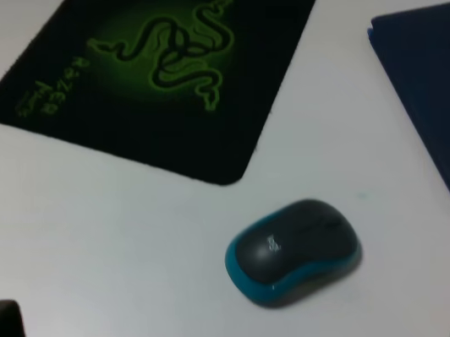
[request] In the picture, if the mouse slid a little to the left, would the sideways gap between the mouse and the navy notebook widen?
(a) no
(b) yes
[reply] b
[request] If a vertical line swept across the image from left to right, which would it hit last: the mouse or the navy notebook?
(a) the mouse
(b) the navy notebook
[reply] b
